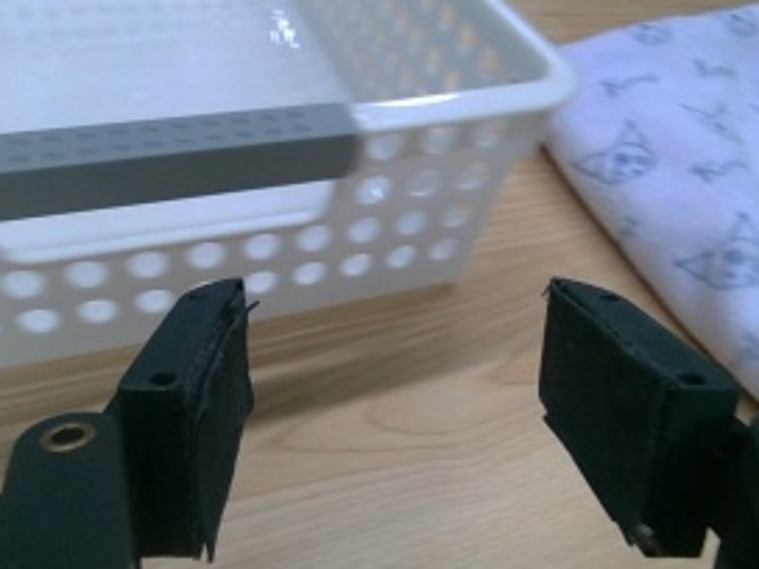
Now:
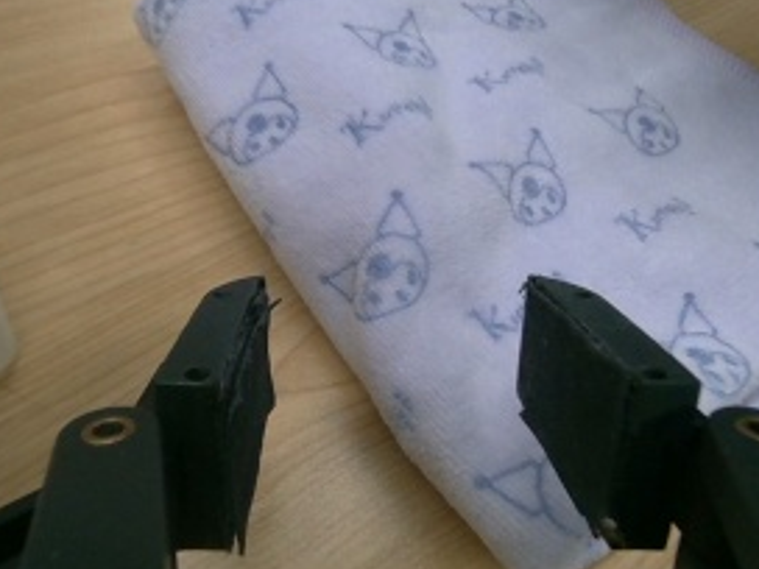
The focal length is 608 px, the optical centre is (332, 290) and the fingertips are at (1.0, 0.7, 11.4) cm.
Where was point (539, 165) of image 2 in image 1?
out of view
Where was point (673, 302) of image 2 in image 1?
out of view
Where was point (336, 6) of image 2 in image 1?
[673, 92]
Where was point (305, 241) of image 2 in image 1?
[665, 237]
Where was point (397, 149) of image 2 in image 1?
[737, 188]
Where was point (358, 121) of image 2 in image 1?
[704, 167]
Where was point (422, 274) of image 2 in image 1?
out of view
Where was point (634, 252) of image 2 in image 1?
out of view
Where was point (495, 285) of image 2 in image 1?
out of view
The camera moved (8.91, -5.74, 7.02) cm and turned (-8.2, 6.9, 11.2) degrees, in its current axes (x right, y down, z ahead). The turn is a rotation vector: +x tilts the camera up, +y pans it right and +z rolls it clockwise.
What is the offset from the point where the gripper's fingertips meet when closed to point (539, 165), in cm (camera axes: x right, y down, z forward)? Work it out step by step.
Match in image 1: out of view, so can't triangulate
Estimated depth ≈ 16.5 cm
Right of the camera = (x - centre x) × depth / focal length = (539 - 332) × 16.5 / 608 = 5.6 cm
Down from the camera = (y - centre y) × depth / focal length = (165 - 290) × 16.5 / 608 = -3.4 cm
From the fingertips = (right, down, depth) - fingertips = (5.6, -3.4, 16.5) - (1.0, 0.7, 11.4) = (4.6, -4.1, 5.1) cm
Between the fingers? no
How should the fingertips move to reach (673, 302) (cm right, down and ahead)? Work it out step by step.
Match in image 1: out of view, so can't triangulate
Estimated depth ≈ 15.1 cm
Right of the camera = (x - centre x) × depth / focal length = (673 - 332) × 15.1 / 608 = 8.5 cm
Down from the camera = (y - centre y) × depth / focal length = (302 - 290) × 15.1 / 608 = 0.3 cm
From the fingertips = (right, down, depth) - fingertips = (8.5, 0.3, 15.1) - (1.0, 0.7, 11.4) = (7.5, -0.4, 3.7) cm
Between the fingers? no
